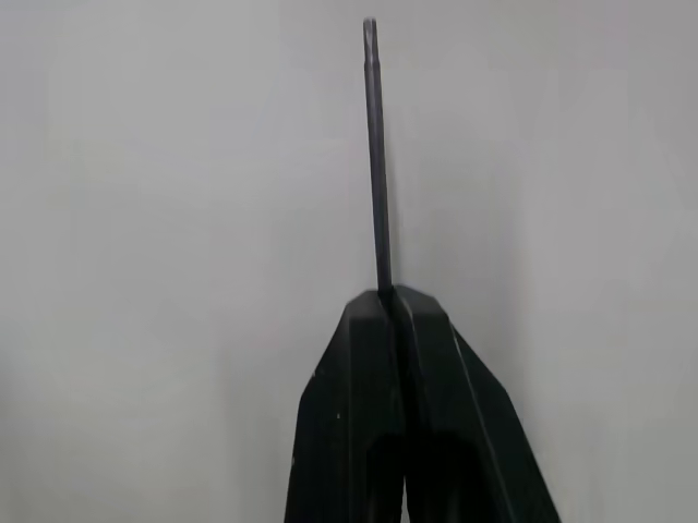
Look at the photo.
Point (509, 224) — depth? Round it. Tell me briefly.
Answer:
Looks like 11cm.
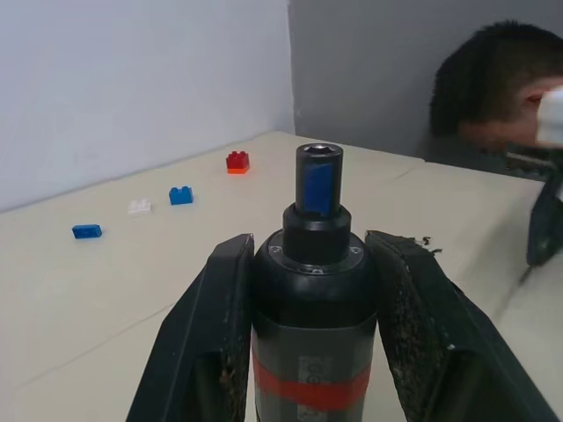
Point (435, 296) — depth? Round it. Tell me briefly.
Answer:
Looks like 6cm.
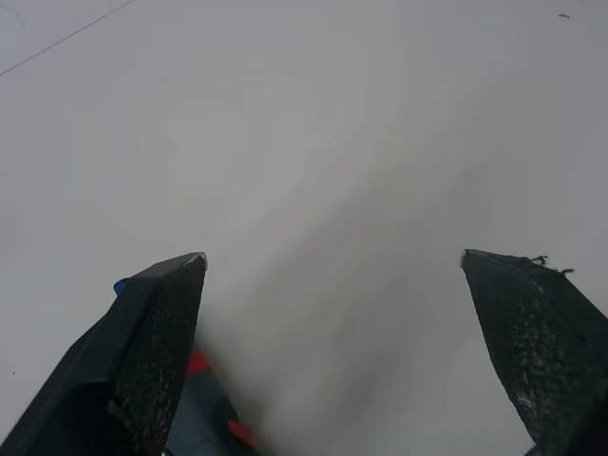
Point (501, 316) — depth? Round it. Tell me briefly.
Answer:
Looks like 8cm.
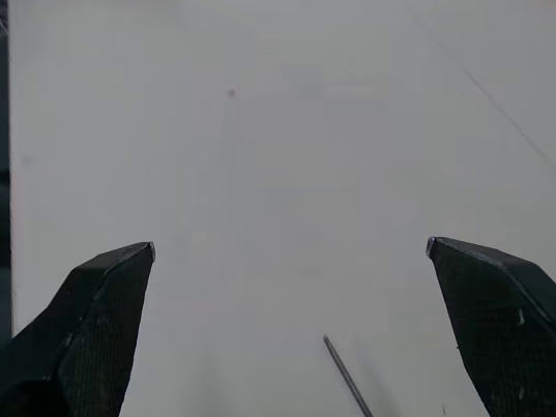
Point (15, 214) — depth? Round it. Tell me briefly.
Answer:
Looks like 24cm.
